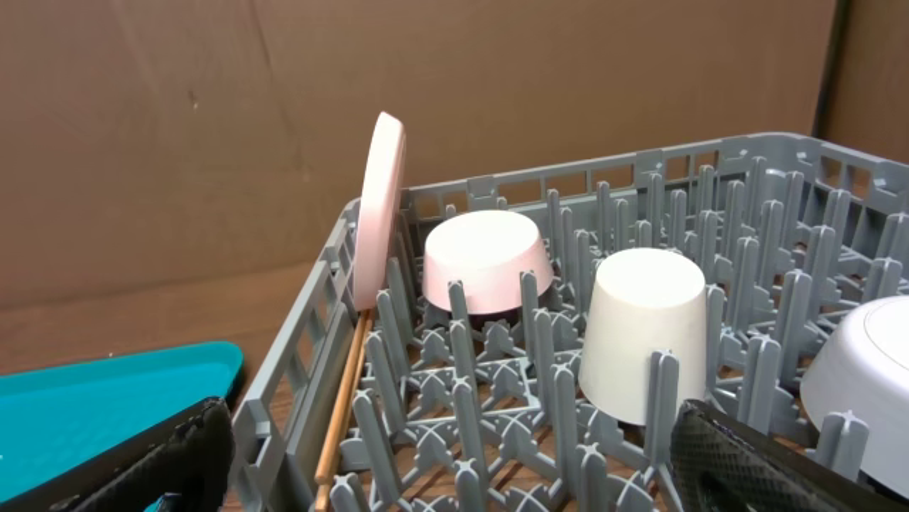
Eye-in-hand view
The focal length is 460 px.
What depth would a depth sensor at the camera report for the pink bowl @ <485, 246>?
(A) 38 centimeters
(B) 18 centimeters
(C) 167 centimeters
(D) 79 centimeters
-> (A) 38 centimeters
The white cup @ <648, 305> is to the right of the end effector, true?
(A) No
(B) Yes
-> (B) Yes
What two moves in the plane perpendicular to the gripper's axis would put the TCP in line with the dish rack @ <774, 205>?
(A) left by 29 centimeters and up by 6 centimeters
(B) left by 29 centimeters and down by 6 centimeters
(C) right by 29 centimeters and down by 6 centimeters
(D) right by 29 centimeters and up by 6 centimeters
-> (C) right by 29 centimeters and down by 6 centimeters
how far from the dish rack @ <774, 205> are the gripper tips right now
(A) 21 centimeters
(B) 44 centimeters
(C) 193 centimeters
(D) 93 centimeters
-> (B) 44 centimeters
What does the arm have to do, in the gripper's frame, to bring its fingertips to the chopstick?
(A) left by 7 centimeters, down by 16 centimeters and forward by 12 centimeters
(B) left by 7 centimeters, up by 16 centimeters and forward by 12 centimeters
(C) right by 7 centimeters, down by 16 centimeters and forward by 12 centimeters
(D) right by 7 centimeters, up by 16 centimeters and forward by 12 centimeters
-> (A) left by 7 centimeters, down by 16 centimeters and forward by 12 centimeters
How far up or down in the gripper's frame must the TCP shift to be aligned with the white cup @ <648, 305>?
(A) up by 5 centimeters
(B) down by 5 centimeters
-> (B) down by 5 centimeters
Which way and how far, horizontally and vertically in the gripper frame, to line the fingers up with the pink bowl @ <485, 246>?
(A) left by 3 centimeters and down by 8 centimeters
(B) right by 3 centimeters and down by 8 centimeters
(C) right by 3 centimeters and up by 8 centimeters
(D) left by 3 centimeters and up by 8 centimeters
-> (B) right by 3 centimeters and down by 8 centimeters
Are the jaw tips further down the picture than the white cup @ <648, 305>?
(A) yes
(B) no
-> (A) yes
